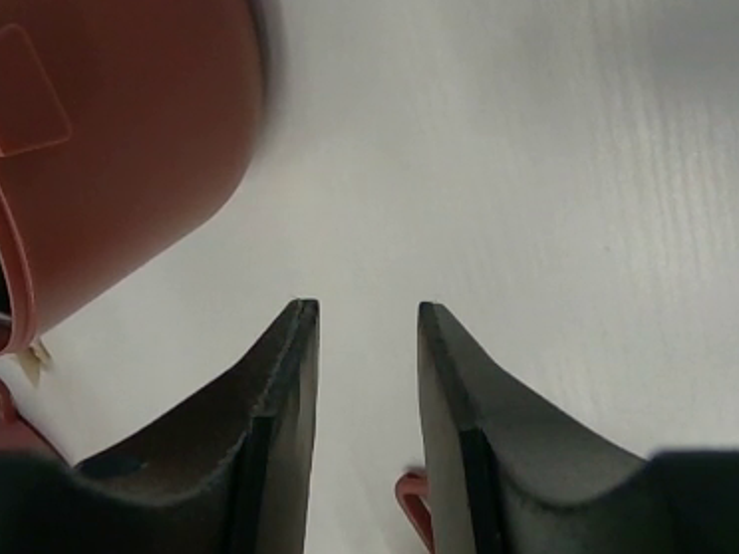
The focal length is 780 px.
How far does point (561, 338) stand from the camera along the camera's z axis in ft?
0.712

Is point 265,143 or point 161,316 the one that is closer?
point 265,143

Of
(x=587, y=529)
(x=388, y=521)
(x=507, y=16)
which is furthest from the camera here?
(x=388, y=521)

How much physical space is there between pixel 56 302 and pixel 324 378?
0.441ft

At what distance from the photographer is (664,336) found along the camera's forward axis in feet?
0.636

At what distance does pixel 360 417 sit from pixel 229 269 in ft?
0.256

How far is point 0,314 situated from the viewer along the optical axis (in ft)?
0.769

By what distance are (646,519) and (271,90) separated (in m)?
0.213

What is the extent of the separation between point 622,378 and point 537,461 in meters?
0.146

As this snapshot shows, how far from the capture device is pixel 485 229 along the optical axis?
0.212 metres

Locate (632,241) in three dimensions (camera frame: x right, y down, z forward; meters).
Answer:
(0.062, -0.009, 0.184)

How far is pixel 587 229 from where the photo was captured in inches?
7.50

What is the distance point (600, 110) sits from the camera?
6.67 inches

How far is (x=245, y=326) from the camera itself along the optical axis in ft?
1.075

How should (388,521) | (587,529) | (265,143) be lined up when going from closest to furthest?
(587,529)
(265,143)
(388,521)

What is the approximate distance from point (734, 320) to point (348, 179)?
114mm

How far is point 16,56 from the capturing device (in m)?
0.154

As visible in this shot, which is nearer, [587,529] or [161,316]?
[587,529]

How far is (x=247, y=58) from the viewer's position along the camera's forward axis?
0.212 metres

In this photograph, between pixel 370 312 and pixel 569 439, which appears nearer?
pixel 569 439

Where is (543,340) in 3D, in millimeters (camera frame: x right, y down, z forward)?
(49, 18, 221)

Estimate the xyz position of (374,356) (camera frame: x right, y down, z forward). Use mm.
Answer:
(2, 28, 280)

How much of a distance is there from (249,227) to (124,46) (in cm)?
11.4
